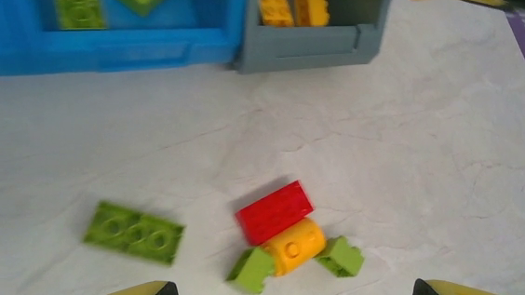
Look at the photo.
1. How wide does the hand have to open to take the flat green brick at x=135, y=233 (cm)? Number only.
3.1
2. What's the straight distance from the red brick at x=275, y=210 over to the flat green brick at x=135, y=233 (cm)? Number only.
11.2
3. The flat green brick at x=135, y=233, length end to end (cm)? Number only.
6.2
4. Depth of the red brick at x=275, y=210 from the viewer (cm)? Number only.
31.2
